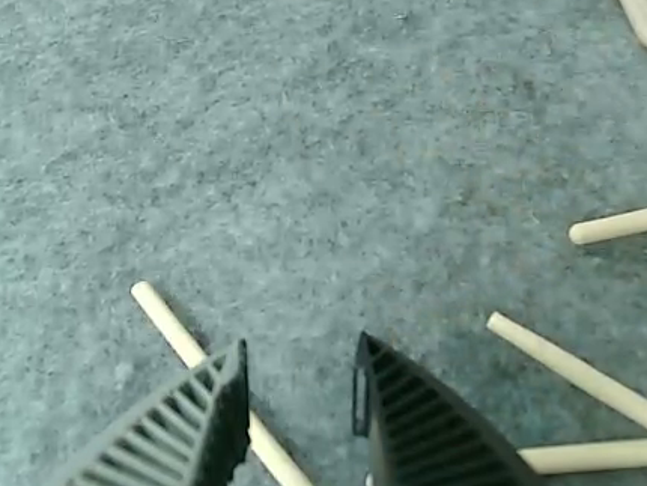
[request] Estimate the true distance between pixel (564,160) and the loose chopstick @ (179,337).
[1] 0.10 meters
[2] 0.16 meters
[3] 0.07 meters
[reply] 1
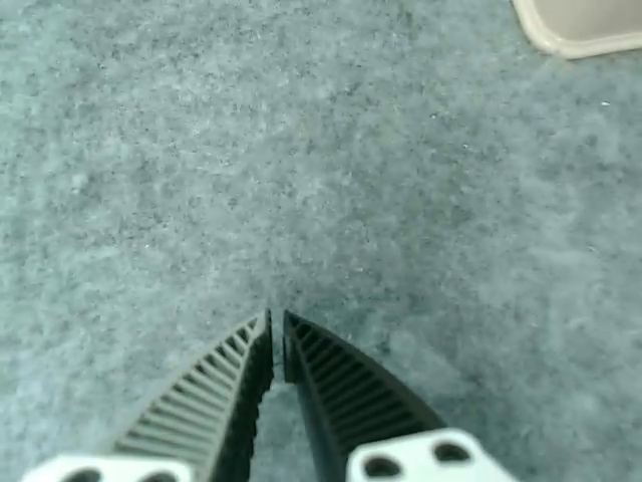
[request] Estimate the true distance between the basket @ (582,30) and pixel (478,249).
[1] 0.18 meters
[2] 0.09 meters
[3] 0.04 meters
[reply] 2
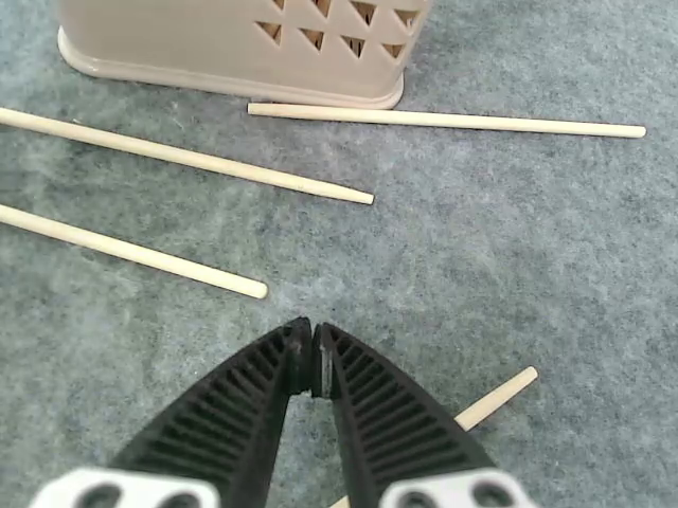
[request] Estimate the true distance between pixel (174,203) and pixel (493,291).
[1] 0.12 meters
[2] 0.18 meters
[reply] 1
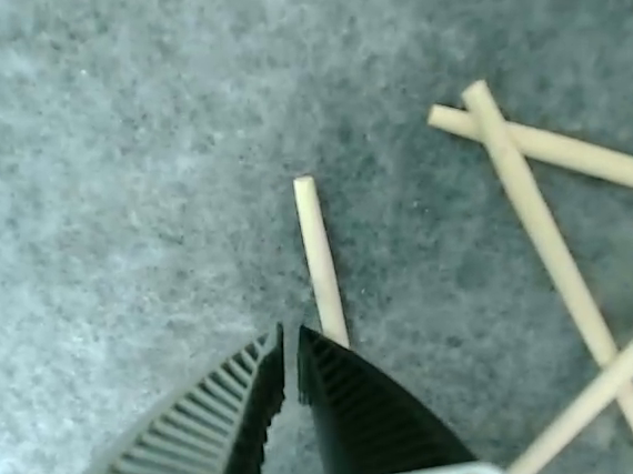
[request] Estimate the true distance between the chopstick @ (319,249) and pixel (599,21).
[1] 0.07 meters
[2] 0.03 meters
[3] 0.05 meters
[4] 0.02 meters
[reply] 1
